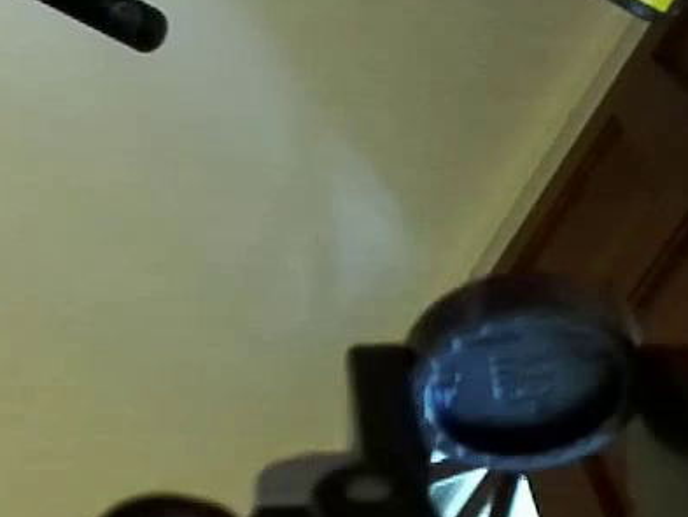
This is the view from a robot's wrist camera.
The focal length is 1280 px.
Of the surface at x=622, y=177 and the surface at x=286, y=377, the camera is farther from the surface at x=286, y=377.
Between the surface at x=53, y=188 and the surface at x=606, y=377, the nearer to the camera turns out to be the surface at x=606, y=377.
From the lens, the surface at x=680, y=319 is about 1.4m away.
In the real scene, the surface at x=433, y=179 and the surface at x=102, y=270 are separated by 0.5m, point to point.
The distance from the surface at x=53, y=188 to the surface at x=606, y=377 is 1.8m.
